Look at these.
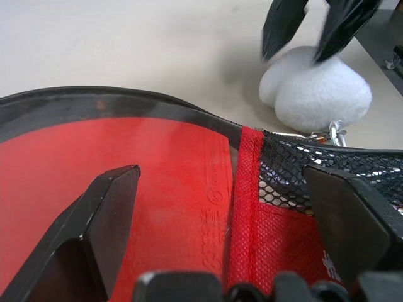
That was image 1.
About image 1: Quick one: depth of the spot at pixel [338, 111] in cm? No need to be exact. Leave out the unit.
14
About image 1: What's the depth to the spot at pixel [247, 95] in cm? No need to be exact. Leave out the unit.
19
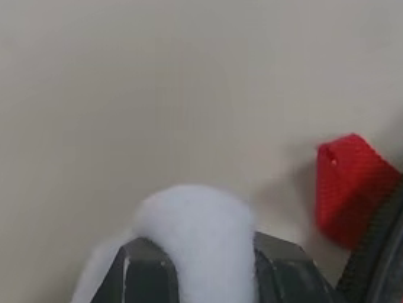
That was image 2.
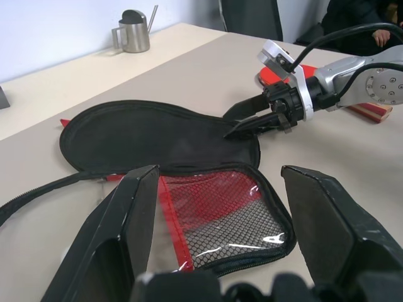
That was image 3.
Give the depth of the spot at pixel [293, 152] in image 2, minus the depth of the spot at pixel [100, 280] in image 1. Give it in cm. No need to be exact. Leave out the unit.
8
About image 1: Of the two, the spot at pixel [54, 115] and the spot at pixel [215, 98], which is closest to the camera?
spot at pixel [54, 115]
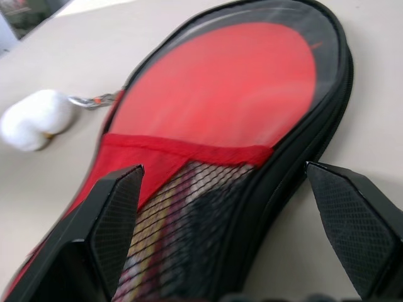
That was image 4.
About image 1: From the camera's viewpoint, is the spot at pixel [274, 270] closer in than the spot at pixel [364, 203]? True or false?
false
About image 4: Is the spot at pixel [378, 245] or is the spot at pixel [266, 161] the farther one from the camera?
spot at pixel [266, 161]
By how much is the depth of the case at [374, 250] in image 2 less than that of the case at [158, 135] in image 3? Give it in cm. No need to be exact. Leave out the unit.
24
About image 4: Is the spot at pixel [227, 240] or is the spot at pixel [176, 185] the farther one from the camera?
spot at pixel [176, 185]
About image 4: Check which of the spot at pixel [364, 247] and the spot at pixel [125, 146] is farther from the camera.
spot at pixel [125, 146]
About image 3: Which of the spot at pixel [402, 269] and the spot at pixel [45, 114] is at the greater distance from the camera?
spot at pixel [45, 114]
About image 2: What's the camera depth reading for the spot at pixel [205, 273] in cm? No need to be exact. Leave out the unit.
8
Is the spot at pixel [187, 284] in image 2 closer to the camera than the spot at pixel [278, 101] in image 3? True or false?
true
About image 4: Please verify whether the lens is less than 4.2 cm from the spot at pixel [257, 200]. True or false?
false
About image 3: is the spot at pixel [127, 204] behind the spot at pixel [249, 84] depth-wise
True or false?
false
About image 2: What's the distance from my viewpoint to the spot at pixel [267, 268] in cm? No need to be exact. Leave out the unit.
8
